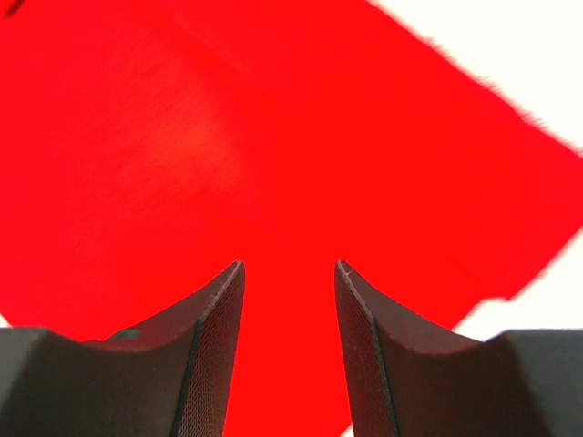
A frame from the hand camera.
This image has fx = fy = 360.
Prompt: the depth at pixel (516, 149)?
Response: The estimated depth of pixel (516, 149) from the camera is 20.2 cm.

Prompt: Could you figure out which of pixel (411, 27) and pixel (380, 332) is farther away?
Response: Between pixel (411, 27) and pixel (380, 332), the one lying at greater depth is pixel (411, 27).

Prompt: What's the z-distance of pixel (547, 127) from the camera?
Response: From the lens, pixel (547, 127) is about 20.4 cm away.

